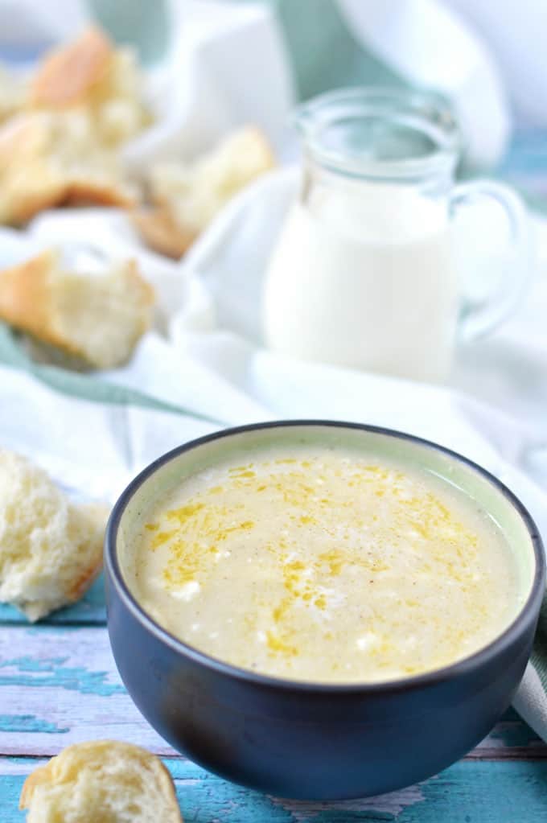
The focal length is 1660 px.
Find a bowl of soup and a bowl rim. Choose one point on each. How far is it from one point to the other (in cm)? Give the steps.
Bowl of soup: pixel (322, 605), depth ≈ 53.1 cm
Bowl rim: pixel (318, 685), depth ≈ 48.4 cm
Difference across the image ≈ 1.8 cm
Depth difference = 53.1 - 48.4 = 4.7 cm
Straight-line distance = √(difference across the image² + depth difference²) = √(1.8² + 4.7²) = 5.0 cm
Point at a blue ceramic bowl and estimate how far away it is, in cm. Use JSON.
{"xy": [316, 713], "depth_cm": 48.9}
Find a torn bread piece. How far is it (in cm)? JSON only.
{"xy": [199, 190], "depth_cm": 97.8}
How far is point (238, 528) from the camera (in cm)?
56.7
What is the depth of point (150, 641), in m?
0.507
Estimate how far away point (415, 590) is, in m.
0.541
